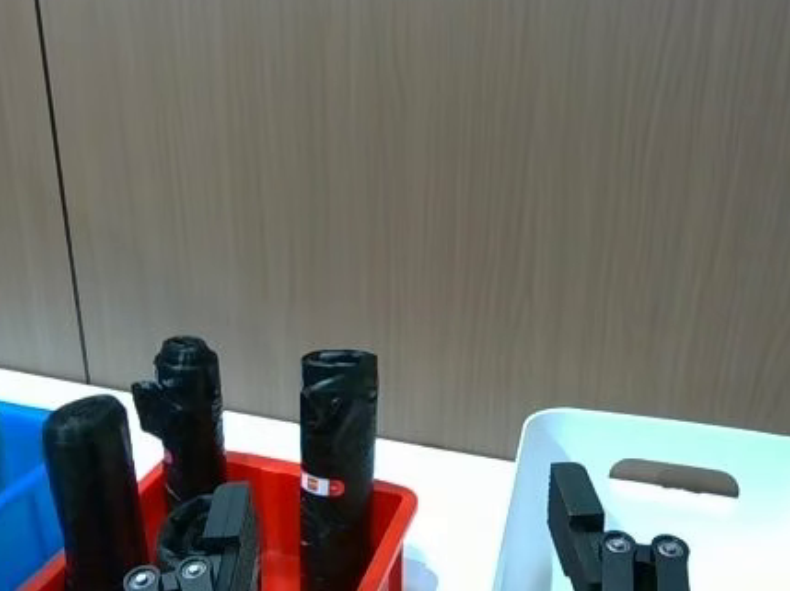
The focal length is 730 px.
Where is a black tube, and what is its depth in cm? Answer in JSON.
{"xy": [337, 404], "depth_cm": 41.1}
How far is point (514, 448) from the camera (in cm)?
61.8
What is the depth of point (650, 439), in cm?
45.8
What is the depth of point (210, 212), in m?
0.64
